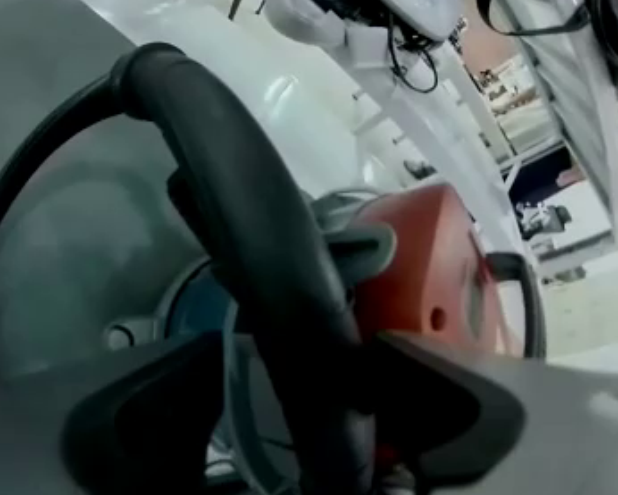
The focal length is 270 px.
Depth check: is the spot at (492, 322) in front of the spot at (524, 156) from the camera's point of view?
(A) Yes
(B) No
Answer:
A
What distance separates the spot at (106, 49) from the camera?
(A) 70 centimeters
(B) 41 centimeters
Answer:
B
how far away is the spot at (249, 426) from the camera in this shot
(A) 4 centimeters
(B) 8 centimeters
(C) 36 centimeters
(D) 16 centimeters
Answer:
D
